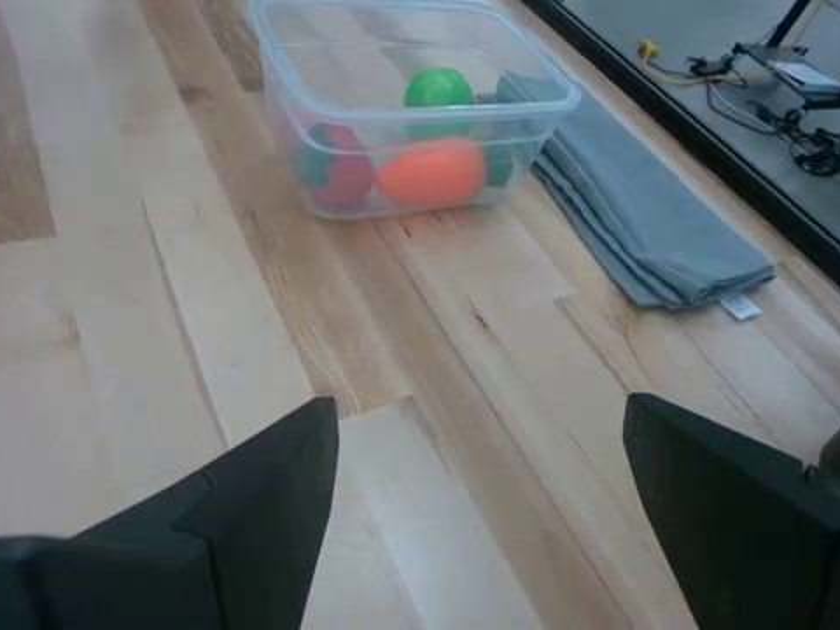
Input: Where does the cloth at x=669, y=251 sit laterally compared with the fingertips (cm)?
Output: right 15.0cm
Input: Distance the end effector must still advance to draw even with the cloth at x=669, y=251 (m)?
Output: ~0.278m
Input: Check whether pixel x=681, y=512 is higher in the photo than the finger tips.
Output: no
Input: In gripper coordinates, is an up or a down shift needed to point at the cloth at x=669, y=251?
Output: down
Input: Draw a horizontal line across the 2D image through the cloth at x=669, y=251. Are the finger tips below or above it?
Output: below
